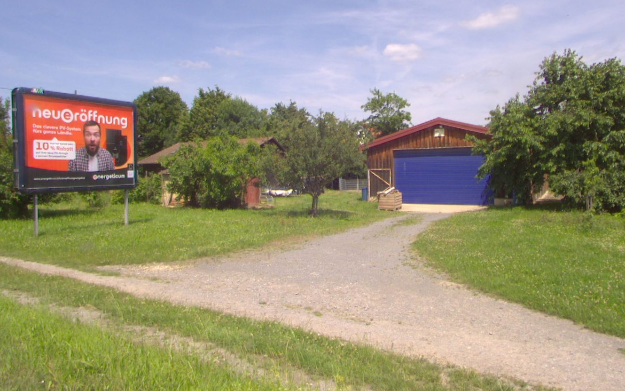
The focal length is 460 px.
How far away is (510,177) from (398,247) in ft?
38.2

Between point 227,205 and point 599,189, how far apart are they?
16.3 m

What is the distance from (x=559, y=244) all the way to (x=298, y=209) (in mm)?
13651

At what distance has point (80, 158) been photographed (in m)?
14.2

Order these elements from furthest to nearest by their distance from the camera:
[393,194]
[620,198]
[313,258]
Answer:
[393,194]
[620,198]
[313,258]

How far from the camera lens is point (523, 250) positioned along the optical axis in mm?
10323

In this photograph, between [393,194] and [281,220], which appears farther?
[393,194]

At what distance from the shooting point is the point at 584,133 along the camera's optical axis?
19274 mm

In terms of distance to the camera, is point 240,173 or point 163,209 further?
point 163,209

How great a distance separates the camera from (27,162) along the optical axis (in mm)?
12901

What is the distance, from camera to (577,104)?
734 inches

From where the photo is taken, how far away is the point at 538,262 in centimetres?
881

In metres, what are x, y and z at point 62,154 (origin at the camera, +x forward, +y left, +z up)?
(13.77, 7.44, 1.17)

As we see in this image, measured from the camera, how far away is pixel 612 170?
17.8 m

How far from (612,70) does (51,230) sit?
849 inches

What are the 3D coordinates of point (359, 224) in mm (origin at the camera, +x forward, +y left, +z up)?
(18217, -1864, -1101)

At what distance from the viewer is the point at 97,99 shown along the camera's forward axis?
14.6 meters

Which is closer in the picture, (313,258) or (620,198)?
(313,258)

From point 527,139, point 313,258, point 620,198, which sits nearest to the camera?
point 313,258

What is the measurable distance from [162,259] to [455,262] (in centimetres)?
650

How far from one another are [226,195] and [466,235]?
11.3m

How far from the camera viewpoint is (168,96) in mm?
59896

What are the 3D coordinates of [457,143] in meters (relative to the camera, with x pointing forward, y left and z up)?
(26.66, -8.43, 2.93)
